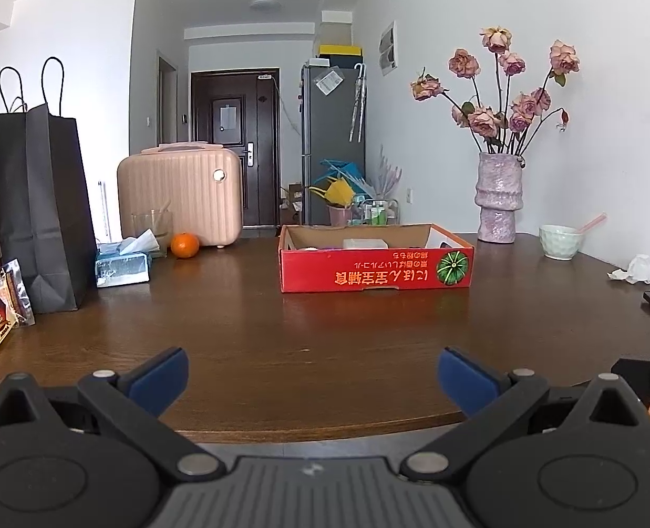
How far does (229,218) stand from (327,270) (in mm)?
380

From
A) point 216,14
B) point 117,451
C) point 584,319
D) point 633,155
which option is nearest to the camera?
point 117,451

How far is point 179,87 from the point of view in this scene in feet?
13.68

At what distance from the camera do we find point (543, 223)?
3.475 feet

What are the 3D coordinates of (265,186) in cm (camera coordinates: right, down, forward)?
(-78.4, -101.1, 504.5)

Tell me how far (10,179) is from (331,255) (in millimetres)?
522

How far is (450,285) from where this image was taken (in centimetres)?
63.3

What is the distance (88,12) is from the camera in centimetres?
229.0

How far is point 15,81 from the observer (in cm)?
232.2

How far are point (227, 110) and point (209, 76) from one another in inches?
21.18

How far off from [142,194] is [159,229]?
0.10 meters

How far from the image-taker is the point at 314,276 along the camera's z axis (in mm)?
606

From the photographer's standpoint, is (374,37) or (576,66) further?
(374,37)

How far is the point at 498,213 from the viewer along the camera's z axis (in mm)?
960

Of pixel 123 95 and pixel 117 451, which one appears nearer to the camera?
pixel 117 451

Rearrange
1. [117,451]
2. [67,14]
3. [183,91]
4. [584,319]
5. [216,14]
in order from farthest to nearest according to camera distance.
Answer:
[183,91] > [216,14] > [67,14] > [584,319] > [117,451]

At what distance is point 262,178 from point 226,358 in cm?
481.1

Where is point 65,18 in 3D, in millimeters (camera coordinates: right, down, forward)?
(-2163, -2051, 2263)

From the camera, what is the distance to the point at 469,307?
1.822 ft

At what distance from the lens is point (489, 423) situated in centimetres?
7.1

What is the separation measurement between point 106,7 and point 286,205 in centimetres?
311.6

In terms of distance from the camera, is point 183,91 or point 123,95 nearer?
point 123,95

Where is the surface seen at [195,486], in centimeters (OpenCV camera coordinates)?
(-2.0, 3.5, 5.2)
